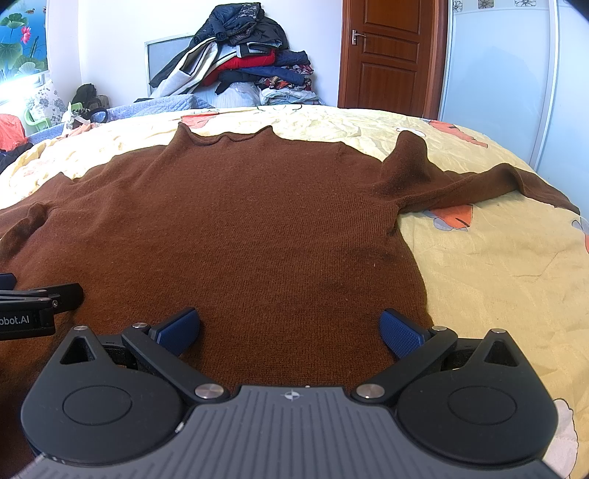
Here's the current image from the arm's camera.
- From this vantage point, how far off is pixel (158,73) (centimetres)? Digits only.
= 179.8
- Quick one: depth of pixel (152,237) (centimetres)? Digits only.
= 20.9
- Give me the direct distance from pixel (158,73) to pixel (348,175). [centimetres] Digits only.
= 239.8
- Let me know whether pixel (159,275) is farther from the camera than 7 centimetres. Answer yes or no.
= Yes
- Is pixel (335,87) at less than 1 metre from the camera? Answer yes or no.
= No
